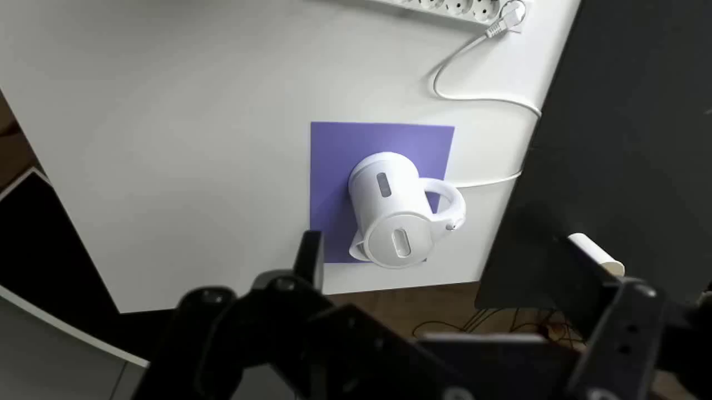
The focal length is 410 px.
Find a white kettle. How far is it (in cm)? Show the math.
Location: (401, 229)
Endpoints: (354, 210), (465, 210)
Span in the image = 465 - 354 = 111 px
Physical span: about 19.3 cm
Depth = focal length * physical span / span in the image = 410 * 19.3 / 111 = 71.3 cm
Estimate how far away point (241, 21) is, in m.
0.61
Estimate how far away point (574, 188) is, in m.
0.84
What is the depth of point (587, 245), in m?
0.89
